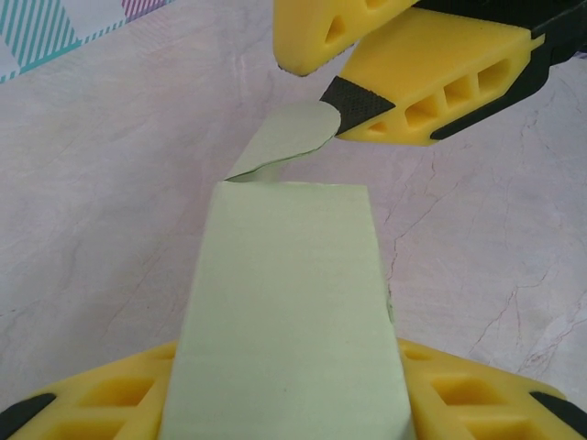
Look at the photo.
### Compute the depth of the point at x=414, y=163 in camera coordinates. Report lengths in mm.
Approximately 324 millimeters.

### Find the real distance, not the image one, between the point at x=379, y=300 and the point at x=124, y=201. Report lengths in mm.
Approximately 269 millimeters.

### For the point at x=109, y=78 and the point at x=379, y=300, which is farther from the camera?
The point at x=109, y=78.

### checking depth order, the point at x=368, y=157 or the point at x=453, y=341 nearer the camera?
The point at x=453, y=341.

### The point at x=221, y=141 is how far from the camera (mm)?
Approximately 340 millimeters.

### Compute the depth of the point at x=124, y=201 in camera coordinates. Report lengths in mm.
Approximately 290 millimeters.

### How far are the point at x=453, y=341 and the point at x=109, y=78 from each other (mm)?
Approximately 433 millimeters.

